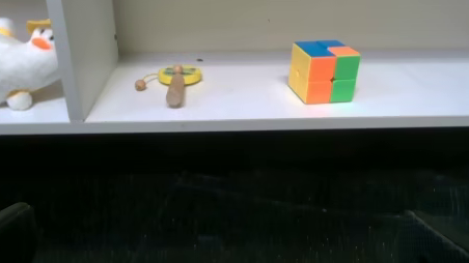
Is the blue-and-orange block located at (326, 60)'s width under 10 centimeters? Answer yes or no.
yes
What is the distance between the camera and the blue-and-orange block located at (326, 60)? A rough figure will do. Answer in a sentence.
The estimated depth of the blue-and-orange block located at (326, 60) from the camera is 32 centimeters.
